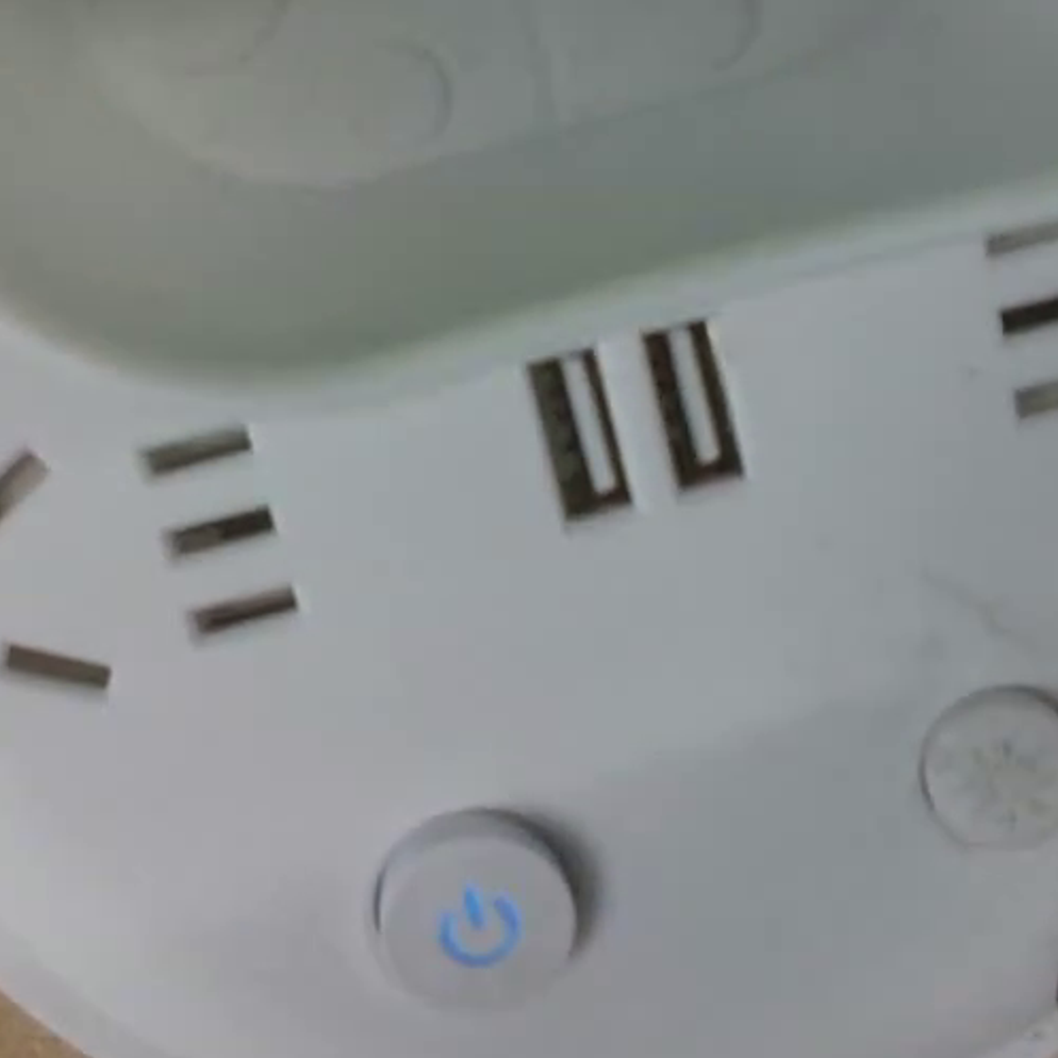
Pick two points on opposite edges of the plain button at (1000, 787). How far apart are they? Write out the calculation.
Actual size: about 1.4 cm
Opposite edges: (992, 848), (1015, 688)
Size in pixels = sqrt((1015 - 992)^2 + (848 - 688)^2) = 162 px
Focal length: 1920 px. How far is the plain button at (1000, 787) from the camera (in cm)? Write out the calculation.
Depth = focal length * actual size / size in pixels = 1920 * 1.4 / 162 = 16.6 cm
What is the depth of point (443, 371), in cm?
8.5
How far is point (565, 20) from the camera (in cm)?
14.0
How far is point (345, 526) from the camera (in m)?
0.144
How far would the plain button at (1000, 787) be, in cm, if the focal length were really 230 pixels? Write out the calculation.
Depth = focal length * actual size / size in pixels = 230 * 1.4 / 162 = 2.0 cm
